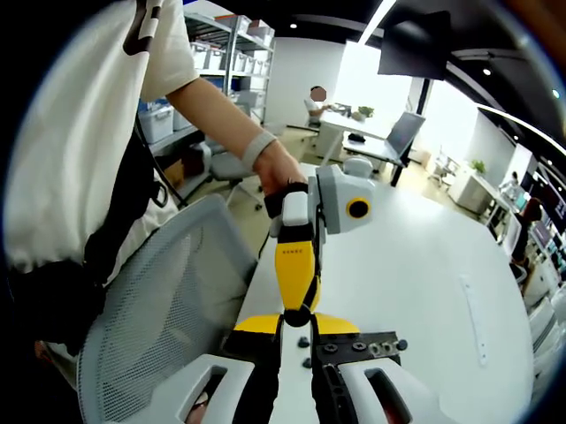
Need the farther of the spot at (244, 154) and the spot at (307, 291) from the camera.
the spot at (244, 154)
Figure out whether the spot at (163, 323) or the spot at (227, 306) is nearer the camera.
the spot at (163, 323)
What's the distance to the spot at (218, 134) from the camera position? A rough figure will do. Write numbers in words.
twenty-five centimetres
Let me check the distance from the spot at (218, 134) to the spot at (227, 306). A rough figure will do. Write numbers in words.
twenty-nine centimetres
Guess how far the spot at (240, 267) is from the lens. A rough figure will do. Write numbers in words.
thirty-three centimetres
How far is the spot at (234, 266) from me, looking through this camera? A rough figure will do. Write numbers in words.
thirty-two centimetres
